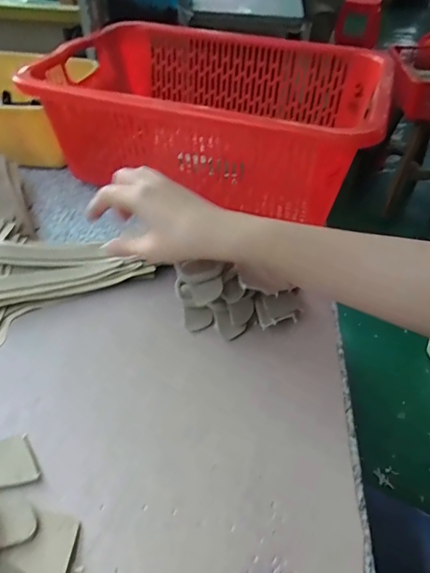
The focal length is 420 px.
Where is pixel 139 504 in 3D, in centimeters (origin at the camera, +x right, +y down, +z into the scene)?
(-5.8, 16.7, 32.2)

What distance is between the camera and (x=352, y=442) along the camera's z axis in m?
0.366

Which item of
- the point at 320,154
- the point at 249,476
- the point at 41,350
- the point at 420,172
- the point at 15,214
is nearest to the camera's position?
the point at 249,476

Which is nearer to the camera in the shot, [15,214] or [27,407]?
[27,407]

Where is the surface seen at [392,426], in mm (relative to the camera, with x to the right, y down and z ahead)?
(513, 403, 1204)

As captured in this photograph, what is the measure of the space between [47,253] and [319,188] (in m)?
0.331

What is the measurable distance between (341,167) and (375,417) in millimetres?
970

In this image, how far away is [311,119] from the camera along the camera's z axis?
715 mm

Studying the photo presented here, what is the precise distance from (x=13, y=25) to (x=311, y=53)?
1.321 metres

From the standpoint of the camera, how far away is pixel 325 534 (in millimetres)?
314

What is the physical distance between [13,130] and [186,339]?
43.7 cm

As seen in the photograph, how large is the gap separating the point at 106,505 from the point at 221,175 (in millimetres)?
388

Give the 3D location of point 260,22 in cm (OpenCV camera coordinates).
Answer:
(15.5, -89.5, 143.4)

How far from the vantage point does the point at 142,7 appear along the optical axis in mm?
1464

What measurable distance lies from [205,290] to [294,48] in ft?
1.494

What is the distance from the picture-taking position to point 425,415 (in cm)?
117.2

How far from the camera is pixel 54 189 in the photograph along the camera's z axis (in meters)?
0.639

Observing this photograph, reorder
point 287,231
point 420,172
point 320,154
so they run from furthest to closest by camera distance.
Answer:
point 420,172 → point 320,154 → point 287,231

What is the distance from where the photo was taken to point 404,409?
3.922 ft

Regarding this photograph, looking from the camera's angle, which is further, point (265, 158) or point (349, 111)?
point (349, 111)

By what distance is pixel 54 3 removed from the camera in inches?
55.66

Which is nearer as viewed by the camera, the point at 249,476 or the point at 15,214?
the point at 249,476

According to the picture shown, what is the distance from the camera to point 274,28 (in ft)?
4.800
